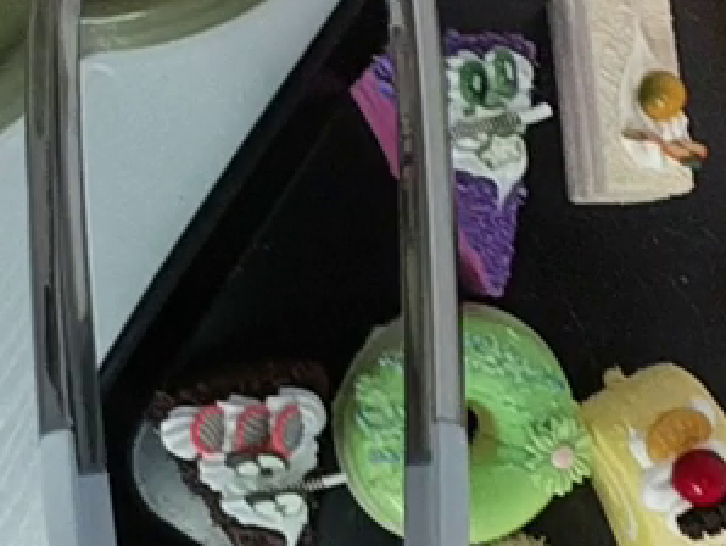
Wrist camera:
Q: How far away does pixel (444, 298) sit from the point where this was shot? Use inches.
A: 3.5in.
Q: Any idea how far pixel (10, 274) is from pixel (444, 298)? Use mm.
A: 189mm.
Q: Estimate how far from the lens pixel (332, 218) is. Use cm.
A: 24.8cm.
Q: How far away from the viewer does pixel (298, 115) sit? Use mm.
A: 229mm.
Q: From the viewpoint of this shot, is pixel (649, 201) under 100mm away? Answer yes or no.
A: No.
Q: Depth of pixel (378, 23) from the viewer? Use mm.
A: 244mm.
